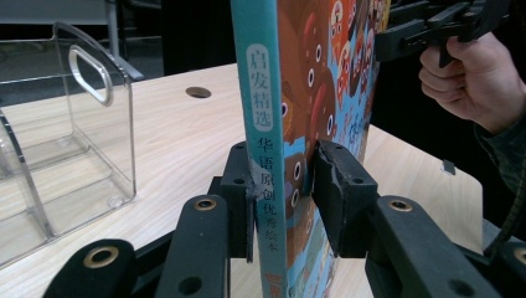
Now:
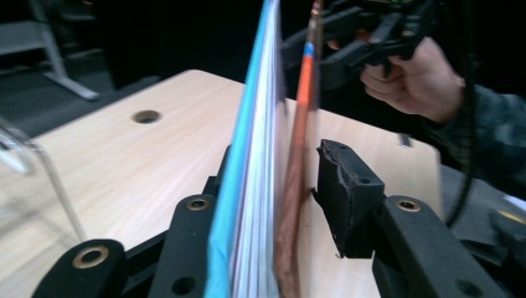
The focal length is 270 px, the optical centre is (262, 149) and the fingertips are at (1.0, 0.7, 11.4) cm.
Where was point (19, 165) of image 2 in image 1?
[96, 94]
